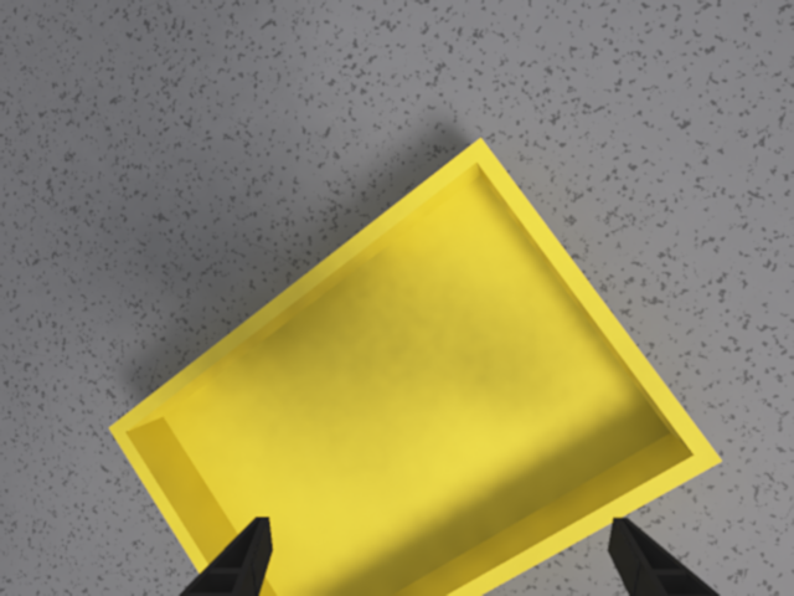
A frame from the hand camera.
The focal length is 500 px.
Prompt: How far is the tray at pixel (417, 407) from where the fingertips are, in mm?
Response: 60 millimetres away.

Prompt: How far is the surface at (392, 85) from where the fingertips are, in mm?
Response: 158 millimetres away.

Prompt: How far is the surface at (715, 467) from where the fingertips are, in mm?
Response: 106 millimetres away.

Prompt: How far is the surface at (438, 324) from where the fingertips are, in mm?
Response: 76 millimetres away.

